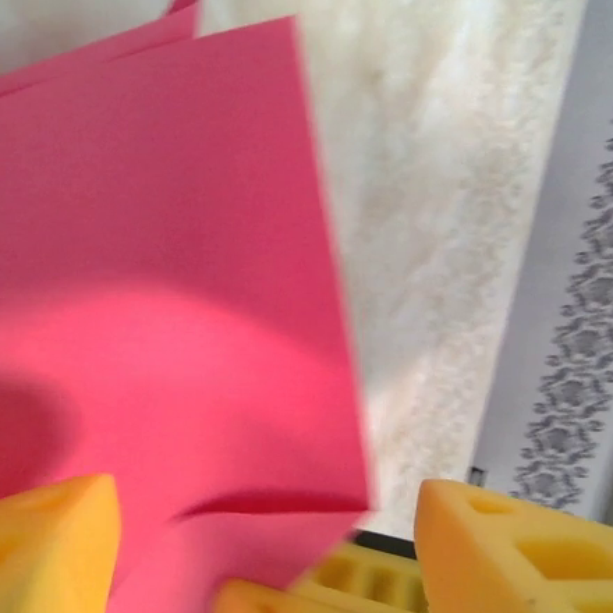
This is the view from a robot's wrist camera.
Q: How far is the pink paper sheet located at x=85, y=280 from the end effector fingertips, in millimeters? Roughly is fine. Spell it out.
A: Fifty-one millimetres
